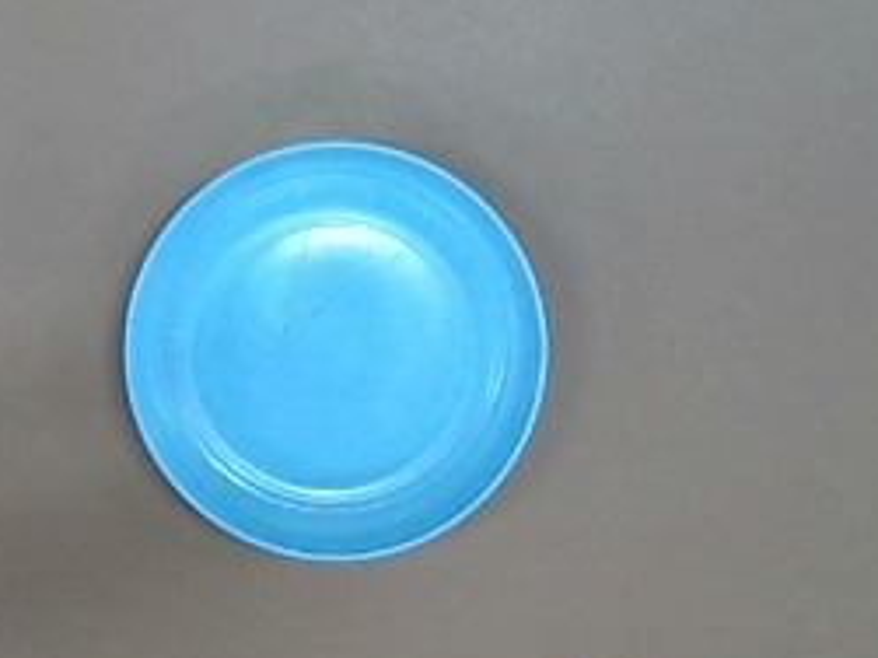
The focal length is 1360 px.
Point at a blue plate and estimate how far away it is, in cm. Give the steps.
Position in the image: (334, 348)
Edges: (124, 351), (550, 351)
Span in the image = 550 − 124 = 426 px
Actual span ≈ 19.9 cm
Depth = focal length × actual span ÷ span in the image = 1360 × 19.9 ÷ 426 = 63.5 cm
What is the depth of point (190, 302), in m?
0.649
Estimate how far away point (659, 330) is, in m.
0.654
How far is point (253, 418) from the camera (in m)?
0.653
